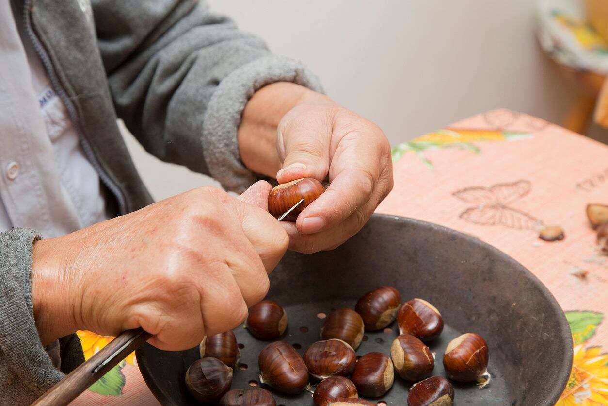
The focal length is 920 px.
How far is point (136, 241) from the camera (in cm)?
43.7
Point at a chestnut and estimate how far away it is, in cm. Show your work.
Position in the image: (294, 196)
Edges: (268, 209), (321, 183)
Size in the image = √((321 − 268)² + (209 − 183)²) = 59 px
Real size ≈ 3.2 cm
Depth = focal length × real size ÷ size in the image = 920 × 3.2 ÷ 59 = 49.9 cm
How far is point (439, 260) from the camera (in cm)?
54.7
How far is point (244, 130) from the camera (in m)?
0.649
